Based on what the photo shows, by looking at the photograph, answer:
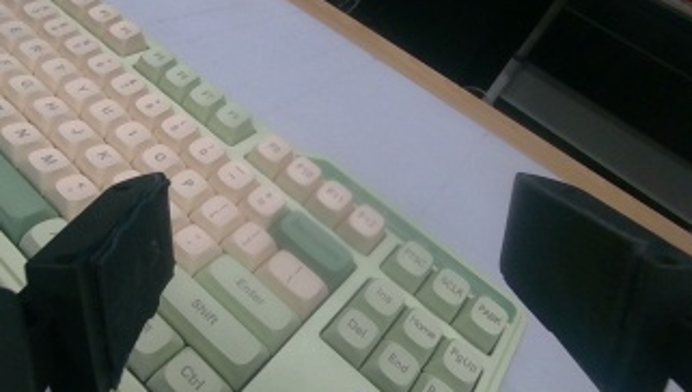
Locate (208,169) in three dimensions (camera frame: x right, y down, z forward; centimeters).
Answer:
(-6.3, -1.2, 20.7)

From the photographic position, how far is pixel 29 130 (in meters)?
0.185

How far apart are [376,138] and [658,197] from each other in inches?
59.81

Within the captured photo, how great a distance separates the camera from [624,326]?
7.6 centimetres

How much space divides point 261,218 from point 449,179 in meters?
0.177

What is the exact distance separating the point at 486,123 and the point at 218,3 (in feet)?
0.874

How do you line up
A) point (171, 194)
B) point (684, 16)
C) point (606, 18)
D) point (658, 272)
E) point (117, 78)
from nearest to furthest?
point (658, 272), point (171, 194), point (117, 78), point (684, 16), point (606, 18)

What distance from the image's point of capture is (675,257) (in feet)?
0.239

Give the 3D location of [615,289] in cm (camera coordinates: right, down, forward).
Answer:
(4.2, 1.5, 7.7)

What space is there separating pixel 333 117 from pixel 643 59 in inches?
55.57

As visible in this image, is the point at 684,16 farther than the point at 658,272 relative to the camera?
Yes

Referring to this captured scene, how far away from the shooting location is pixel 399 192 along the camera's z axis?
30.6 centimetres

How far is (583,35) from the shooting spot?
146.0cm

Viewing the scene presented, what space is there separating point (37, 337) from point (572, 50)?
5.498 ft

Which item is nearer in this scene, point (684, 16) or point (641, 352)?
point (641, 352)

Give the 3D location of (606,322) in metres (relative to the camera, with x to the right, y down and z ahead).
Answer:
(0.041, 0.020, 0.079)

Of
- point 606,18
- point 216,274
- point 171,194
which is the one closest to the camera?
point 216,274

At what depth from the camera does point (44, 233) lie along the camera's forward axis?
0.518ft

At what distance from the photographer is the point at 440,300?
203 millimetres

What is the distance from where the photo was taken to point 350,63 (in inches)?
15.96

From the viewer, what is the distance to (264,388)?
0.159m

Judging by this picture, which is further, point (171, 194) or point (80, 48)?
point (80, 48)

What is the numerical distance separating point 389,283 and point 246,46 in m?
0.246
